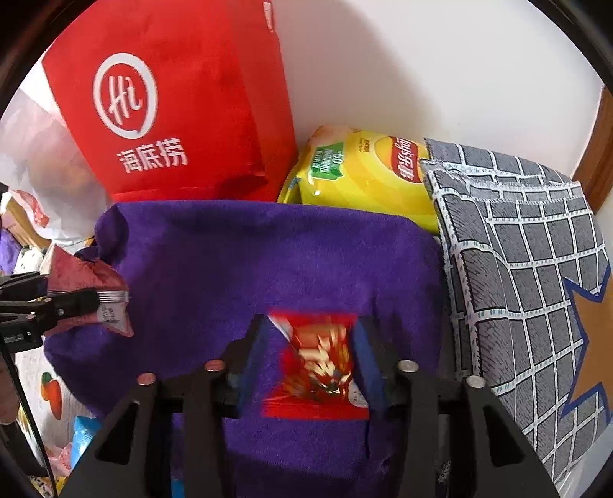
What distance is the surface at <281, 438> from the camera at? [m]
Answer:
0.117 m
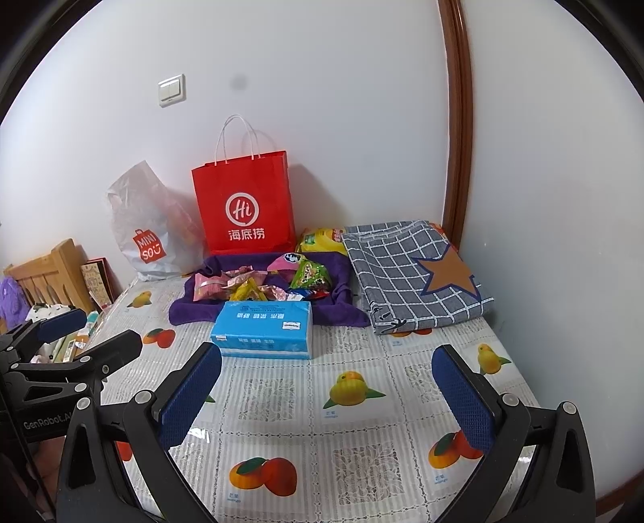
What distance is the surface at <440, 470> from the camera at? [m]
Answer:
0.206 m
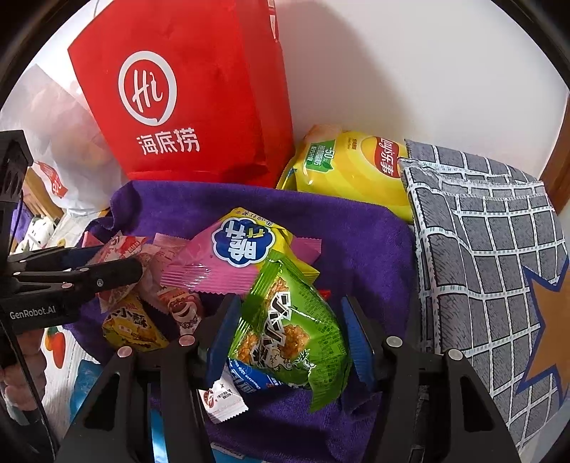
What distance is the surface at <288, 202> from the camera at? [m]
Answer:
0.201 m
